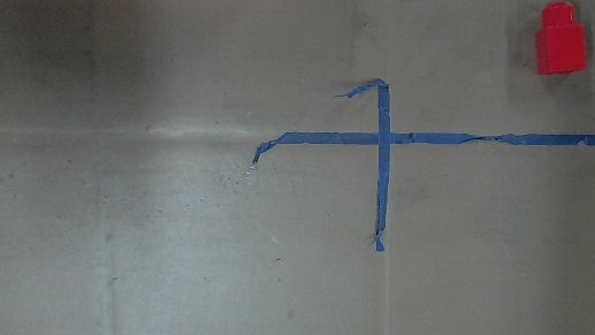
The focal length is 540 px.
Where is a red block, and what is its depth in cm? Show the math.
Location: (561, 37)
Opposite edges: (558, 2), (562, 72)
Span in pixels = √((562 − 558)² + (72 − 2)²) = 70 px
Actual span ≈ 6.0 cm
Depth = focal length × actual span / span in pixels = 540 × 6.0 / 70 = 46.3 cm
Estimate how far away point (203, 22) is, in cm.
46.4
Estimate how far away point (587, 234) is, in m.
0.49
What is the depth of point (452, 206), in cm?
48.4
